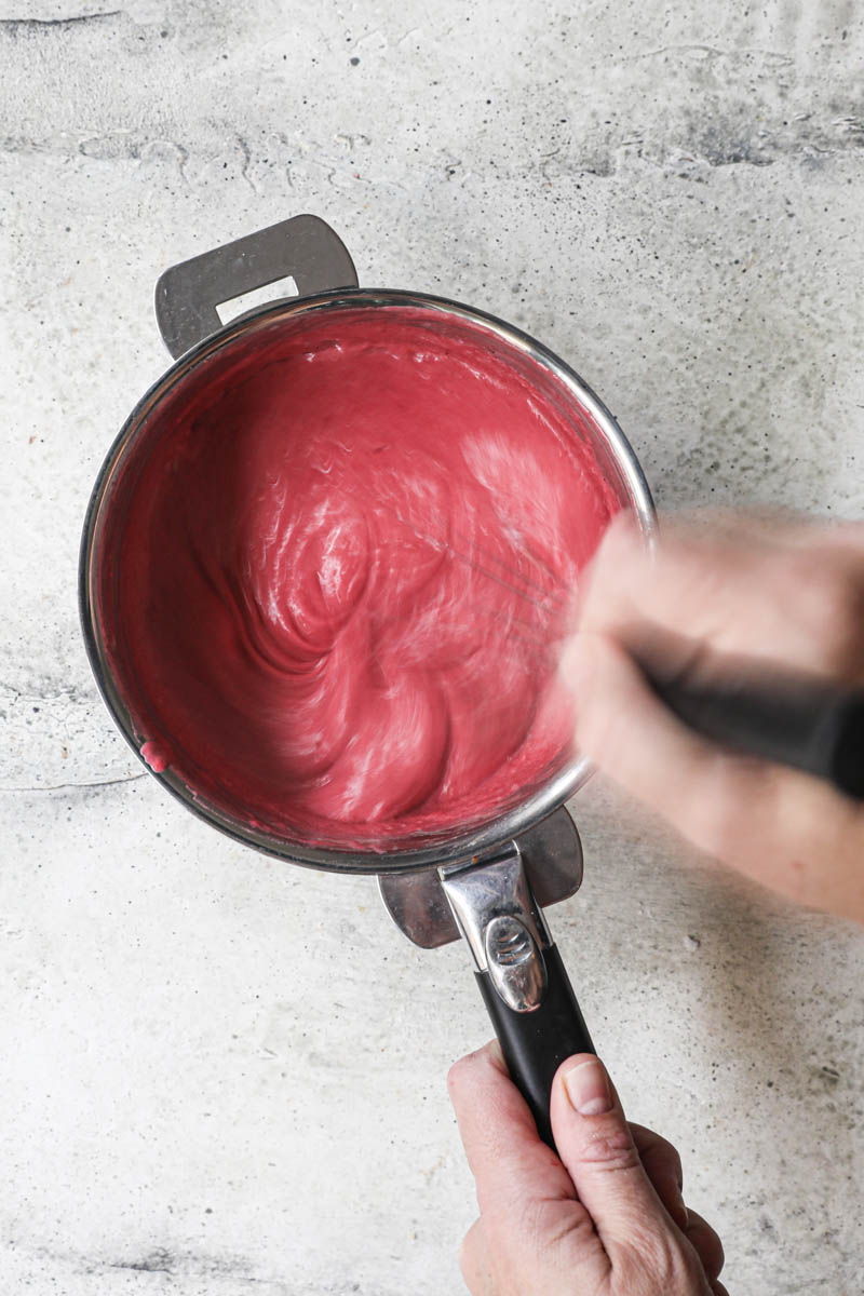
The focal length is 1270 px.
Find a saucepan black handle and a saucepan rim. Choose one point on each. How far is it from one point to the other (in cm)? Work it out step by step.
Saucepan black handle: pixel (539, 1036), depth ≈ 41.5 cm
Saucepan rim: pixel (90, 572), depth ≈ 42.1 cm
Offset across the image ≈ 21.3 cm
Depth offset = 42.1 − 41.5 = 0.6 cm
Straight-line distance = √(offset across the image² + depth offset²) = √(21.3² + 0.6²) = 21.3 cm
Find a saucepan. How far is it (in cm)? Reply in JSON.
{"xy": [430, 863], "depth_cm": 41.8}
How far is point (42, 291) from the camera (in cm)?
50.5
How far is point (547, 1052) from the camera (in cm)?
41.6
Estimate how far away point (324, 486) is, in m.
0.485
